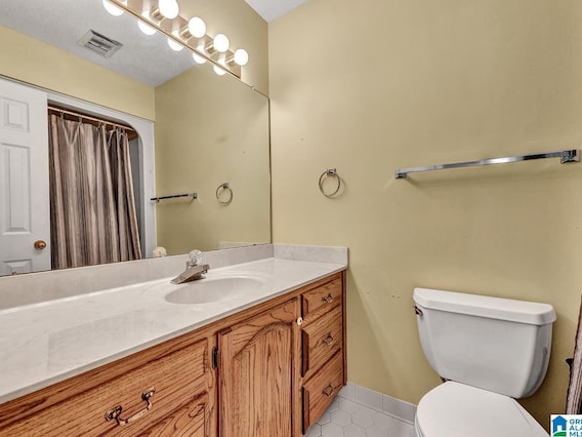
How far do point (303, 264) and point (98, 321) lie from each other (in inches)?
41.6

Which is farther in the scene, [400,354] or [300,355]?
[400,354]

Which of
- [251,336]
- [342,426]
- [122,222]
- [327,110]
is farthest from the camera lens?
[327,110]

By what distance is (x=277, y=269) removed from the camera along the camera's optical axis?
1451 millimetres

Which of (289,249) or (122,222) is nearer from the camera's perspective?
(122,222)

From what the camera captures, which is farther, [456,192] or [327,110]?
[327,110]

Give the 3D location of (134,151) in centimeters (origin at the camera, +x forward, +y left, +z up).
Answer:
(111, 66, 28)

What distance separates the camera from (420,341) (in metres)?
1.22

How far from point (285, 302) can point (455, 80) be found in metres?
1.23

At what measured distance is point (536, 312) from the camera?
99cm

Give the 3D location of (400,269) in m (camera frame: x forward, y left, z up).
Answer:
(1.38, -0.54, -0.25)

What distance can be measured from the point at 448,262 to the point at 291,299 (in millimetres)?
745

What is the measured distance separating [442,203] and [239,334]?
41.6 inches

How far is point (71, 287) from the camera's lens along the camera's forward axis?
35.7 inches

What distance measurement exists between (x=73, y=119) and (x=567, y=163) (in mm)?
1822

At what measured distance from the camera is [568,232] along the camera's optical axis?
1.06 metres

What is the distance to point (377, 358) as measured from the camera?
1.45 m

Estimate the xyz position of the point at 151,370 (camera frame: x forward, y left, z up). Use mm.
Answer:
(626, 333, -360)

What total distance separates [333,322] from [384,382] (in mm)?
414

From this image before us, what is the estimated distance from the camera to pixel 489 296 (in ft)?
3.83

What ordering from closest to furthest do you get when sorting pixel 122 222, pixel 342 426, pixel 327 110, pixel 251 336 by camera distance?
pixel 251 336
pixel 122 222
pixel 342 426
pixel 327 110

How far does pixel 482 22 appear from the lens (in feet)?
3.92

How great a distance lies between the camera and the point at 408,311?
1.36 m
